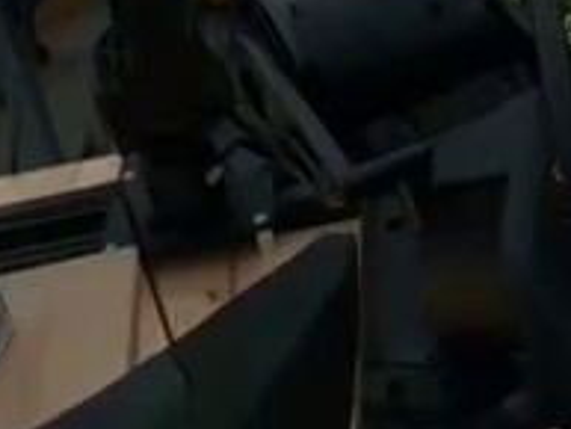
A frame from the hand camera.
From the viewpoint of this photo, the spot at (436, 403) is 23.5 cm away.
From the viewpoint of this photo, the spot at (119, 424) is 6.8 cm away.
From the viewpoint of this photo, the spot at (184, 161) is 70.5 cm away.
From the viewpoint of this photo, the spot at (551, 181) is 19.1 cm away.
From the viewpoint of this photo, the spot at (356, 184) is 24.2 cm away.
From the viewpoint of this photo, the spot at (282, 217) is 73.4 cm away.
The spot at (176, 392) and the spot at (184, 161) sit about 63.8 cm from each other.
